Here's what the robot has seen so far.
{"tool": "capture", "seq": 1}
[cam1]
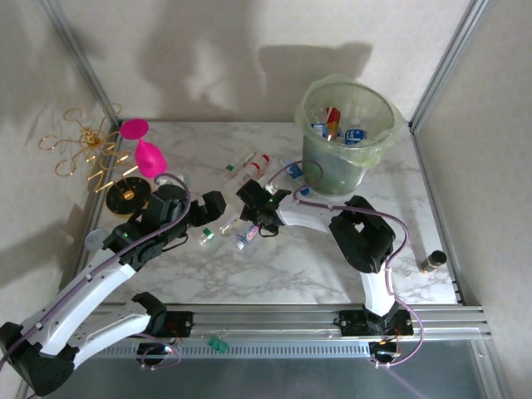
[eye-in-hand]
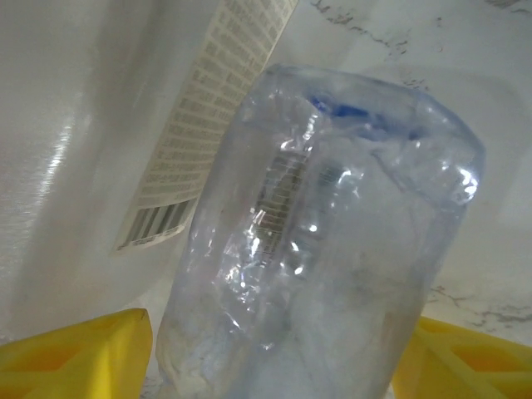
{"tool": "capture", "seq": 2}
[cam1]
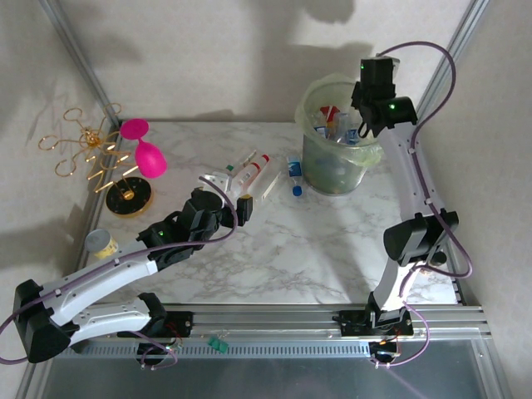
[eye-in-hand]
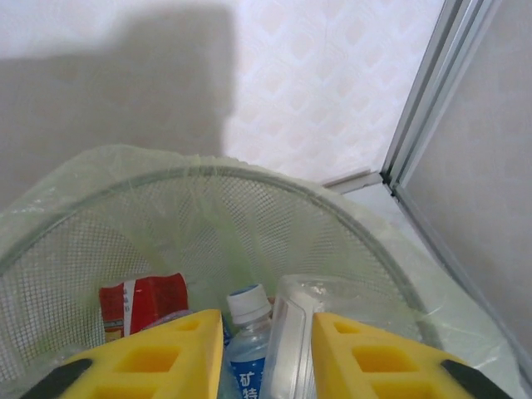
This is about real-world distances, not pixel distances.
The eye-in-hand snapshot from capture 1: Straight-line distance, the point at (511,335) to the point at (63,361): 12 cm.
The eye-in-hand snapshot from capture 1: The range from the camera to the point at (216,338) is 11 cm.
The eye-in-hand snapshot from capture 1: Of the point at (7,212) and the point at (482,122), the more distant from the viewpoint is the point at (7,212).
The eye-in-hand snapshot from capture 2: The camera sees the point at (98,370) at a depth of 6 cm.
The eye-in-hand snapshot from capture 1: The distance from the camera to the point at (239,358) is 10 cm.
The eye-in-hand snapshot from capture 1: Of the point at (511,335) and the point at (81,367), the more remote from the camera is the point at (511,335).
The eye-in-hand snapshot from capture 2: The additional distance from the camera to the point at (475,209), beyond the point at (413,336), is 28 cm.
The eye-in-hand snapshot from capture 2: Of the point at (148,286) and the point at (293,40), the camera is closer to the point at (148,286).
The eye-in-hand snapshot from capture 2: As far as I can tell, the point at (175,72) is 32 cm from the camera.
